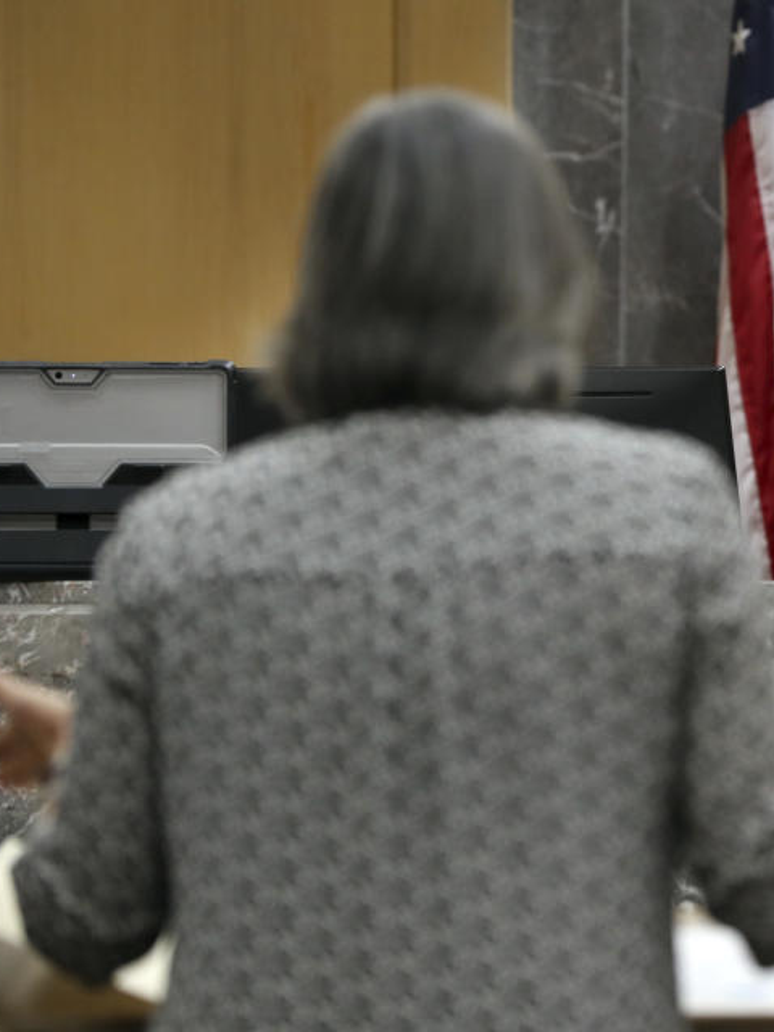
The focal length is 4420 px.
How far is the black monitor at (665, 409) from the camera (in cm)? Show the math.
Endpoints: (585, 375), (733, 441)
Actual size ≈ 23.8 cm
Apparent size = √((733 - 585)² + (441 - 375)²) = 162 px
Distance from the camera = focal length · actual size / apparent size = 4420 · 23.8 / 162 = 649.4 cm
